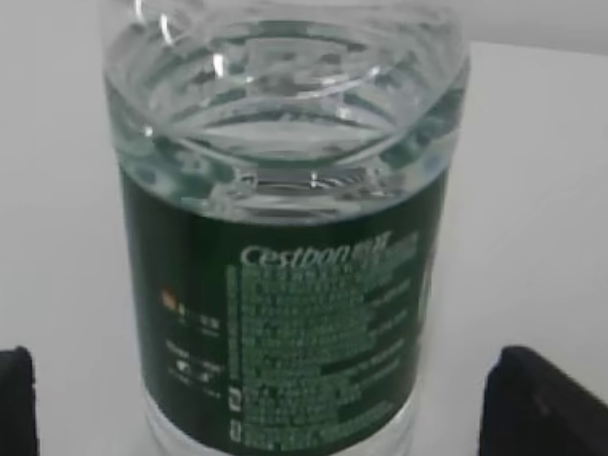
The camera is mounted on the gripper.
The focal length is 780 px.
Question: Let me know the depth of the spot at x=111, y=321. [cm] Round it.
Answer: 21 cm

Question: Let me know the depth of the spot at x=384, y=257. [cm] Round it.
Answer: 13 cm

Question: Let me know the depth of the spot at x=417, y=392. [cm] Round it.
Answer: 19 cm

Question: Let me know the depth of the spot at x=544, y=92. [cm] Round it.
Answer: 32 cm

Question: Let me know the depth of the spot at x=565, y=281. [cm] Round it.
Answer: 23 cm

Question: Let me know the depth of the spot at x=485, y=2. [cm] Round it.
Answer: 37 cm

